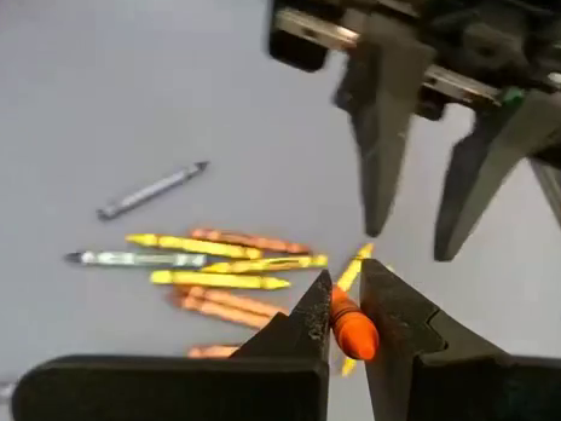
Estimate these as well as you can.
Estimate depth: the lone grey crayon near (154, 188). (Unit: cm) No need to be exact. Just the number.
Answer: 30
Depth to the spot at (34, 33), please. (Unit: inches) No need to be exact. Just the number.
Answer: 14
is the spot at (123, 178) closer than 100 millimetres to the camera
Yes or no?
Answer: No.
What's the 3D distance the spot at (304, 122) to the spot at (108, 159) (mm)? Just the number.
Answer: 179
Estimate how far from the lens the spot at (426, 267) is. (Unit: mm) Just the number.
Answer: 318
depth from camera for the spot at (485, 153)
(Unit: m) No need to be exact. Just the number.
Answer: 0.16
